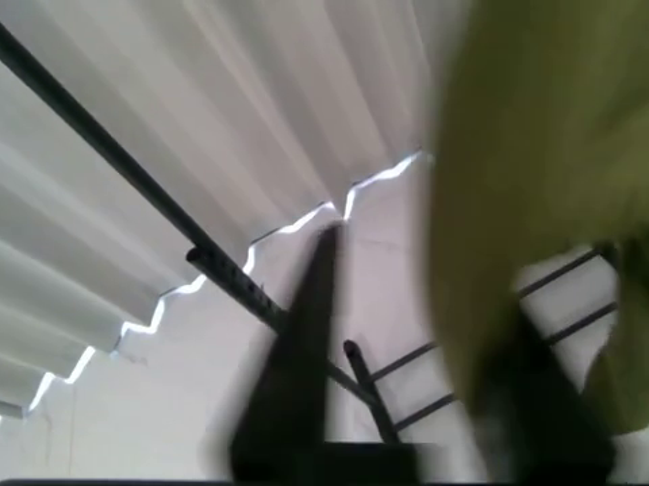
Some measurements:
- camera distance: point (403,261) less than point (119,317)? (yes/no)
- Yes.
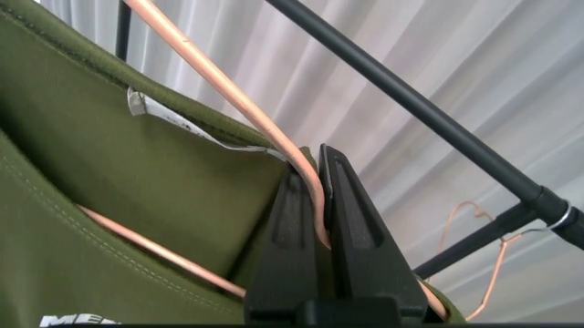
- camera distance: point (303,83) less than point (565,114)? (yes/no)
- No.
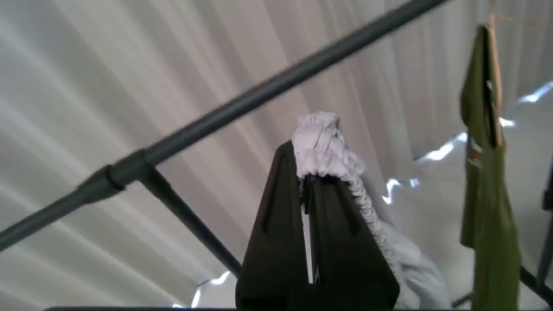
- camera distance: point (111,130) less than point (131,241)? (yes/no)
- Yes.
